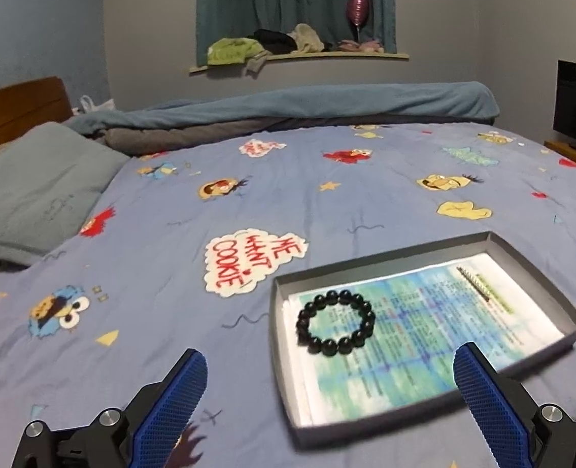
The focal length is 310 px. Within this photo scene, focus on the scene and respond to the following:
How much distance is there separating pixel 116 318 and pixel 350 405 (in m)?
0.305

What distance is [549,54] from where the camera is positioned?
46.13 inches

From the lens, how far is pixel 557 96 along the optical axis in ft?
3.707

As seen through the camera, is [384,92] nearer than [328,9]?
Yes

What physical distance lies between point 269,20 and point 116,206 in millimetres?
2439

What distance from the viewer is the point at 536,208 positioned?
0.455 meters

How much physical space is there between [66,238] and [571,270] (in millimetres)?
900

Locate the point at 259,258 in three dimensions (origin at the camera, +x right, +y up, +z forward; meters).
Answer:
(-0.040, -0.034, 0.434)

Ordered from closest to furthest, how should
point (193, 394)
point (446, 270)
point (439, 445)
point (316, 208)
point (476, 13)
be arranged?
point (193, 394) < point (439, 445) < point (446, 270) < point (316, 208) < point (476, 13)

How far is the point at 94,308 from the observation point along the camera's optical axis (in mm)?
372

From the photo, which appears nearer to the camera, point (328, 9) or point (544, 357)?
point (544, 357)

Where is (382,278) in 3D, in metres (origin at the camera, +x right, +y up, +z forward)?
(0.113, -0.053, 0.362)

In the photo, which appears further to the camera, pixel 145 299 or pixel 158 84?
pixel 158 84

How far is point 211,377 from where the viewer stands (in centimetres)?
27.4

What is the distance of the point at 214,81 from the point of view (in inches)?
80.35

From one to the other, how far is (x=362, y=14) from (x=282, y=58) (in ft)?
3.116

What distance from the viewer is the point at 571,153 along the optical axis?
1.027 metres

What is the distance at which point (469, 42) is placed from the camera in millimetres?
1902

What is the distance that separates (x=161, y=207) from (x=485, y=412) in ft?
2.217

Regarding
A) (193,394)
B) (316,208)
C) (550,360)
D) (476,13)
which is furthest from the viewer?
(476,13)

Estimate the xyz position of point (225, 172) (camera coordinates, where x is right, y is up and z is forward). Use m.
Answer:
(-0.164, 0.159, 0.786)

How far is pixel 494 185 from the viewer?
1.840 ft

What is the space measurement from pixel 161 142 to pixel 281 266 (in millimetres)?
903
